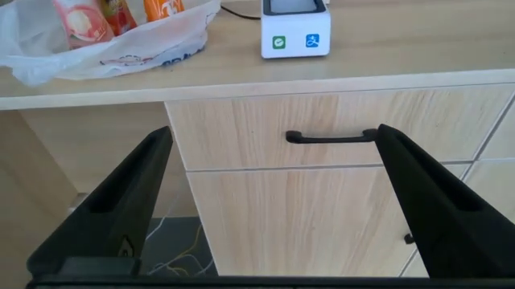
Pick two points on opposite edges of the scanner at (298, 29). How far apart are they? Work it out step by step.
Real size ≈ 9.5 cm
Edge pixels: (261, 29), (331, 29)
Apparent size = 331 - 261 = 70 px
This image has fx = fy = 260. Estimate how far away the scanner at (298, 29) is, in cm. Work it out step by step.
Depth = focal length * real size / apparent size = 260 * 9.5 / 70 = 35.3 cm
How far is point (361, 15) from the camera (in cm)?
52.4
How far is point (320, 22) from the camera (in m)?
0.354
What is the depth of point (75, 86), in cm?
35.7
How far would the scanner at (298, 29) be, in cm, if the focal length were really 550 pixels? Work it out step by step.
Depth = focal length * real size / apparent size = 550 * 9.5 / 70 = 74.6 cm
